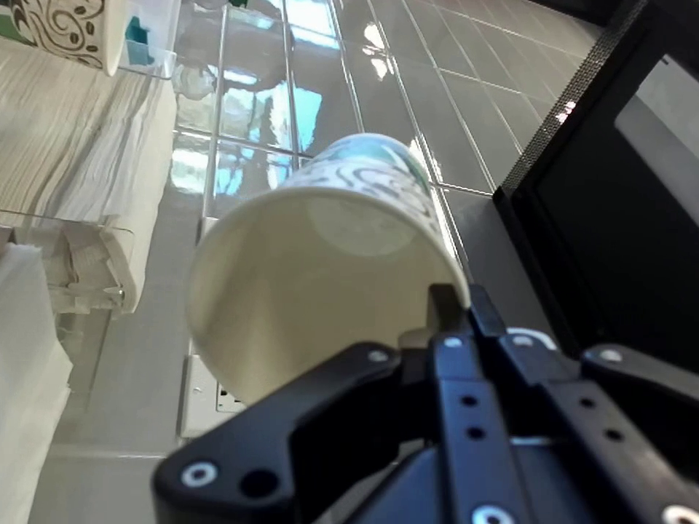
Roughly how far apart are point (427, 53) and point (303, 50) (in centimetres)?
33.4

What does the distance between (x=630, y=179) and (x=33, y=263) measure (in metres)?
0.563

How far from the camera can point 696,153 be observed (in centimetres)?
49.1

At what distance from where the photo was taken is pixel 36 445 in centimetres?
30.6

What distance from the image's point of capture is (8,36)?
37.1 centimetres

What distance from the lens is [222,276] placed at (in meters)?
0.183

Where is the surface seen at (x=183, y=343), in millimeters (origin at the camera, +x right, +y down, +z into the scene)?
(-142, 69, 458)

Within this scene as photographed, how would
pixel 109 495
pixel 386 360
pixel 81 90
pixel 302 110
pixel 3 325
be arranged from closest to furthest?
pixel 386 360 → pixel 3 325 → pixel 109 495 → pixel 81 90 → pixel 302 110

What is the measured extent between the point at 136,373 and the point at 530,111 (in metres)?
0.985

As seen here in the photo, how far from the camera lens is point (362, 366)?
115 mm

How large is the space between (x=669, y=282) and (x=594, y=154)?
0.634ft

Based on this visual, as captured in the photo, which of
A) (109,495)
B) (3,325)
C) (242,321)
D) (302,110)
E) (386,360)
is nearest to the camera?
(386,360)

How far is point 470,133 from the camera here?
95.3cm

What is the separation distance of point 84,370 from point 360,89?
67.6 centimetres

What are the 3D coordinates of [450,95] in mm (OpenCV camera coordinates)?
(197, -325, 1041)

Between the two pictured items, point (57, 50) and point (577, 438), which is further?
point (57, 50)

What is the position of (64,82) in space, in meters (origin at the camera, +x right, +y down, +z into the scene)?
(-0.251, -0.158, 0.475)

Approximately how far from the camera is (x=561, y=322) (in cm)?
62.7

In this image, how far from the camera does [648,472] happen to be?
0.076m

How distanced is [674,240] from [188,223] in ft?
1.578

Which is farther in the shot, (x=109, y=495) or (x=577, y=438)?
(x=109, y=495)

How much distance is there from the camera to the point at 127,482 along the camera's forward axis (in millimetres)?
370

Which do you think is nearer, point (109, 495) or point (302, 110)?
point (109, 495)
